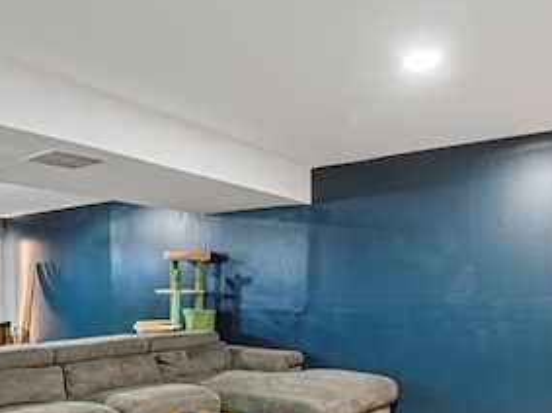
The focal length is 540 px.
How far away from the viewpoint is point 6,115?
2.58 metres

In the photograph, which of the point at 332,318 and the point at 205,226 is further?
the point at 205,226

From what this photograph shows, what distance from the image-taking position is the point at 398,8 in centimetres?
227

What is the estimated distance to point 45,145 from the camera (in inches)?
115

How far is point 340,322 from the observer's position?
4.52 metres

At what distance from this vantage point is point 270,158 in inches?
174

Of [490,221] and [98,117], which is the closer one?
[98,117]

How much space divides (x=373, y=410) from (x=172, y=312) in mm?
2281

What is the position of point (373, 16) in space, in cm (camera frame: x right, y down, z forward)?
(38, -74, 232)

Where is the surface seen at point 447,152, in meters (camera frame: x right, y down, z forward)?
(1.26, -0.37, 4.24)

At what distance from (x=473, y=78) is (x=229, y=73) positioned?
1.25m

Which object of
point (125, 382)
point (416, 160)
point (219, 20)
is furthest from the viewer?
point (416, 160)

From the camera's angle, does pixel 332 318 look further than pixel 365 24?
Yes

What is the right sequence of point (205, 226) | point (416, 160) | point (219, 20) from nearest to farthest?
point (219, 20) < point (416, 160) < point (205, 226)

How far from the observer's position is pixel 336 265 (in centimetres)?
462

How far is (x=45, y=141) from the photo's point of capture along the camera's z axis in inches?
112

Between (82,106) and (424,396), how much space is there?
10.3 ft

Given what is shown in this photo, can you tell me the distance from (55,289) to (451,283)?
5138 mm

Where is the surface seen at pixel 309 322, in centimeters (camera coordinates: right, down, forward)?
(28, 105, 471)

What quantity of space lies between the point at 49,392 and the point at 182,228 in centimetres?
270

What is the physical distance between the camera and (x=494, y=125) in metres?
3.75

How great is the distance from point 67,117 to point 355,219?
99.9 inches

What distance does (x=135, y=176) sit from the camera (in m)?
3.73
